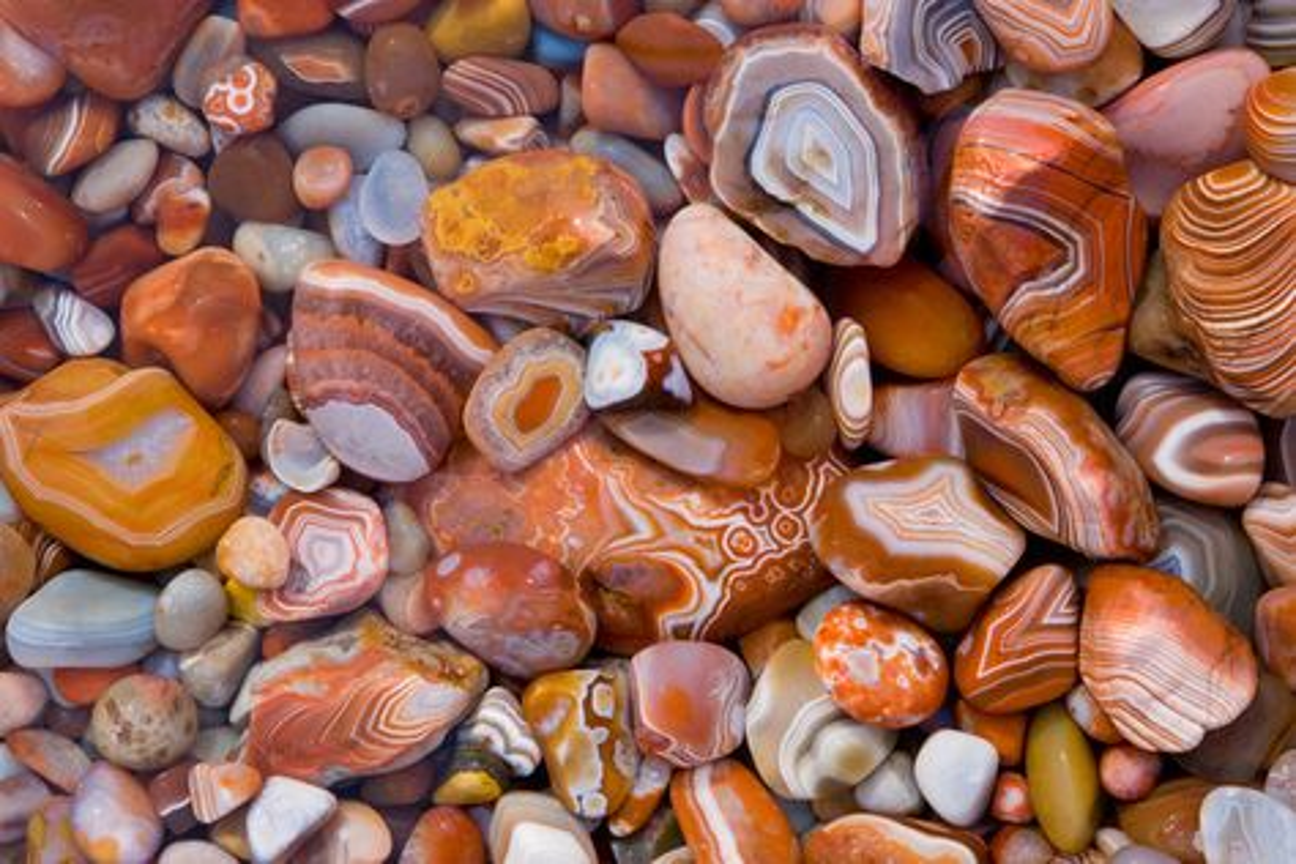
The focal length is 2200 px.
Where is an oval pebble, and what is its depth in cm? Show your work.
Position in the image: (343, 132)
Endpoints: (280, 124), (403, 138)
Size in the image = √((403 - 280)² + (138 - 124)²) = 124 px
Real size ≈ 2.3 cm
Depth = focal length × real size / size in the image = 2200 × 2.3 / 124 = 40.8 cm
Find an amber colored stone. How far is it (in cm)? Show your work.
Position in the image: (643, 534)
Endpoints: (414, 490), (818, 572)
Size in the image = √((818 - 414)² + (572 - 490)²) = 412 px
Real size ≈ 7.7 cm
Depth = focal length × real size / size in the image = 2200 × 7.7 / 412 = 41.1 cm
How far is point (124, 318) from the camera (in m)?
0.417
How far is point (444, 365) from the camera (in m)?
0.409
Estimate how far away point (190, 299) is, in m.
0.411
